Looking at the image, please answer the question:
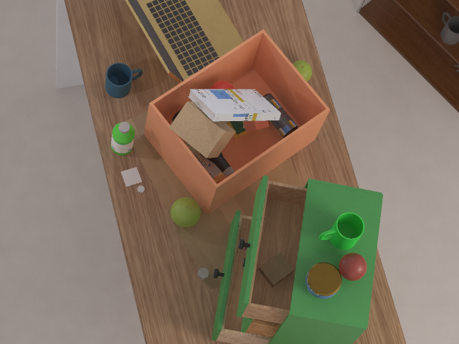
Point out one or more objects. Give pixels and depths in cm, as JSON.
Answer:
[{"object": "mug", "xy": [120, 79], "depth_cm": 370.5}, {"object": "bottle", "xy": [122, 138], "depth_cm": 353.0}]

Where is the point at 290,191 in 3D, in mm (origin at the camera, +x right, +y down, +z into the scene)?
(155, 50, 3251)

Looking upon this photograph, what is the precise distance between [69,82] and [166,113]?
95.5 centimetres

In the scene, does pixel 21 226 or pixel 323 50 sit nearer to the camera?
pixel 21 226

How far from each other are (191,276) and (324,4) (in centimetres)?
159.8

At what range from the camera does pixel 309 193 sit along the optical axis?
3190mm

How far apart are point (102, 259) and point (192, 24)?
3.091ft

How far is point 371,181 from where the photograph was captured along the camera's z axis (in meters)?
4.521

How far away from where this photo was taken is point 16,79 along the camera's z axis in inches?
176.51

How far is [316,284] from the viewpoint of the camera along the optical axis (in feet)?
10.075

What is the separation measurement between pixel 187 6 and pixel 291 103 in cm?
44.3

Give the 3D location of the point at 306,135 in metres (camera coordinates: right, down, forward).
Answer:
(0.217, -0.104, 3.589)

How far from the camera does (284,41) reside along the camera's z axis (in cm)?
382.5

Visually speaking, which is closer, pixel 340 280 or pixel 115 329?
pixel 340 280

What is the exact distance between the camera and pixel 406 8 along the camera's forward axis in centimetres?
449.8

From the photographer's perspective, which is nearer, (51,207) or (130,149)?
(130,149)

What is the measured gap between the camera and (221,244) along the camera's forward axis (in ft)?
11.709

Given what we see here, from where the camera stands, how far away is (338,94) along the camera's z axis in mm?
4627
